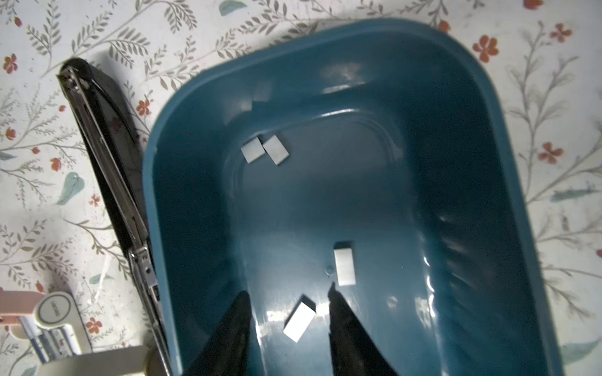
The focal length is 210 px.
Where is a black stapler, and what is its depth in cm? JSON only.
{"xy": [107, 139], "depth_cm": 15.2}
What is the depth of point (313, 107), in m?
0.151
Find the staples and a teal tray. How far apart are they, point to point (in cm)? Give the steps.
Staples: pixel (300, 322), depth ~ 15.3 cm
Teal tray: pixel (153, 202), depth ~ 10.4 cm
Offset across the image ~ 11.4 cm
Depth offset = 15.3 - 10.4 = 4.9 cm
Straight-line distance = sqrt(offset across the image**2 + depth offset**2) = sqrt(11.4**2 + 4.9**2) = 12.4 cm
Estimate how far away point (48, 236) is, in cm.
19.0
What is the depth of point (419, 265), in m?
0.146
